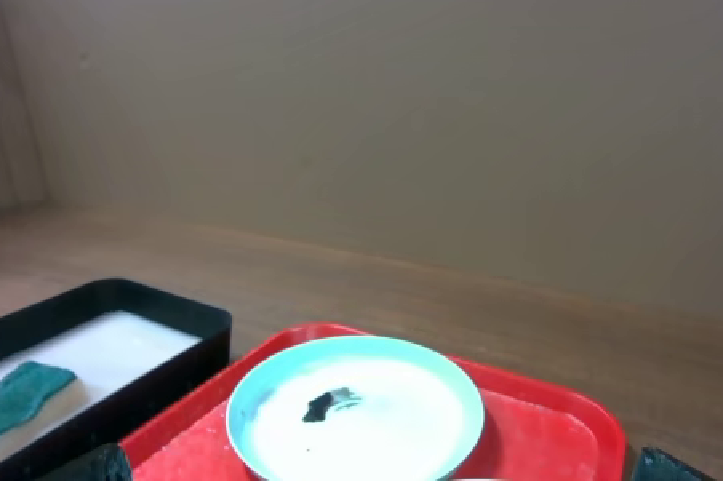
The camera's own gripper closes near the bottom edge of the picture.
**Left of the end effector or right of it, where's the red tray at pixel (562, 427)? Tell me briefly.**
right

**What's the z-distance of the red tray at pixel (562, 427) from the camera in millimetres? Answer in a sentence.**
The red tray at pixel (562, 427) sits about 387 millimeters away.

